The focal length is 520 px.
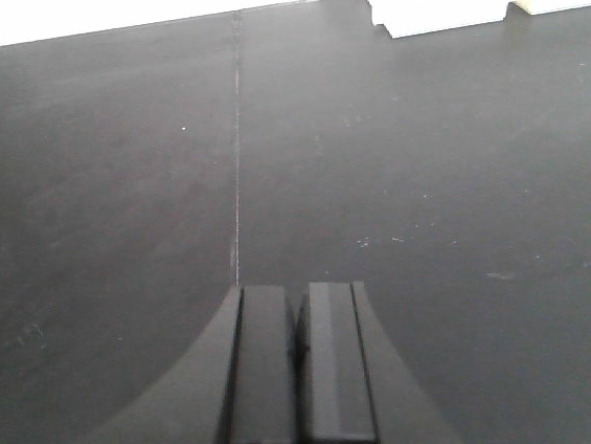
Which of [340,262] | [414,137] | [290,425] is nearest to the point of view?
[290,425]

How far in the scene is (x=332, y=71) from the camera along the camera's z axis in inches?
20.67

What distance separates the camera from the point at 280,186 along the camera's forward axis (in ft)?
1.24

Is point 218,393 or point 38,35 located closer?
point 218,393

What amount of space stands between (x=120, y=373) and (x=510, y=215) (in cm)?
24.4

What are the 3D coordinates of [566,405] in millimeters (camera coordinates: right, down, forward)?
(116, 79, 227)

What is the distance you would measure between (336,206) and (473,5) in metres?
0.34

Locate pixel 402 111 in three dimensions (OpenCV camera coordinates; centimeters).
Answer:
(9.3, -9.6, 44.3)

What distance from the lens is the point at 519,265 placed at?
29.1 centimetres

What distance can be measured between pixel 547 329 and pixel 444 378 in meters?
0.06

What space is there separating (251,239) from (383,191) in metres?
0.10

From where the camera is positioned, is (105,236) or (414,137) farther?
(414,137)

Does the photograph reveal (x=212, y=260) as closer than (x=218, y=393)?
No

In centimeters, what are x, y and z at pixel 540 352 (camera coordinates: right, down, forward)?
(11.6, 6.1, 24.9)

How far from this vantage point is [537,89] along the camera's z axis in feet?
1.44

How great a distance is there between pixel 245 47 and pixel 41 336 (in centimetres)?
42.8

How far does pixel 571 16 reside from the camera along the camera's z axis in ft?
1.82

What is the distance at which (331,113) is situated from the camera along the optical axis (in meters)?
0.46

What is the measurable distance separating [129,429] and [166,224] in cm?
30.2

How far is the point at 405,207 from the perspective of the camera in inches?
13.48

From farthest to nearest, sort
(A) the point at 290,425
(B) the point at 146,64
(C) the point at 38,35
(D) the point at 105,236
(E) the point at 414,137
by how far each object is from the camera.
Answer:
(C) the point at 38,35 > (B) the point at 146,64 > (E) the point at 414,137 > (D) the point at 105,236 > (A) the point at 290,425

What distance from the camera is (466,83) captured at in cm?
46.8

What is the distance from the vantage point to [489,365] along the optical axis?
9.69 inches
